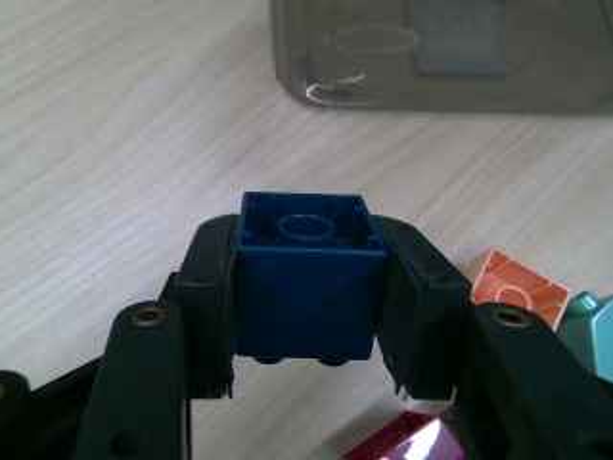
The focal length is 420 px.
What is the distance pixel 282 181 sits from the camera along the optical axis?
0.639ft

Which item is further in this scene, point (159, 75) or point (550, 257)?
point (159, 75)

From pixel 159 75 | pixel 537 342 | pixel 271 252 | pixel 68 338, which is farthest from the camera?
pixel 159 75

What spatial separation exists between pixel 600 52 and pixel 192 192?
228 mm

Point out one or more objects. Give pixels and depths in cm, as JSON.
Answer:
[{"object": "dark blue block", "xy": [305, 282], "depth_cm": 9.2}]

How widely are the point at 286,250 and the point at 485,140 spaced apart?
0.159 meters

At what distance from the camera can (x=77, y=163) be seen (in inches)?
7.46

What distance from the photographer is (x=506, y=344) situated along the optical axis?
0.067 m

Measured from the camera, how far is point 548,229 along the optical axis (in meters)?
0.197

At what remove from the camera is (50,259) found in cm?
17.2

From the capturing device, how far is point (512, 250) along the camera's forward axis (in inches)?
7.54

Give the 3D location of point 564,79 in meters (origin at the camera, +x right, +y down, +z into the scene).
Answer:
(0.133, -0.078, 0.227)

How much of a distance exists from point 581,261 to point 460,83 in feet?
0.335

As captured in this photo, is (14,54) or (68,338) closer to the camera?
(68,338)

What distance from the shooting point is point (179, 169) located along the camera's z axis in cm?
19.3

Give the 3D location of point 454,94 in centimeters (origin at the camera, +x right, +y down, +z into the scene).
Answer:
(7.5, -6.9, 21.8)

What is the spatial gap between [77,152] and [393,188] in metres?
0.152

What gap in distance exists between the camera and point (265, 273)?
0.090 meters
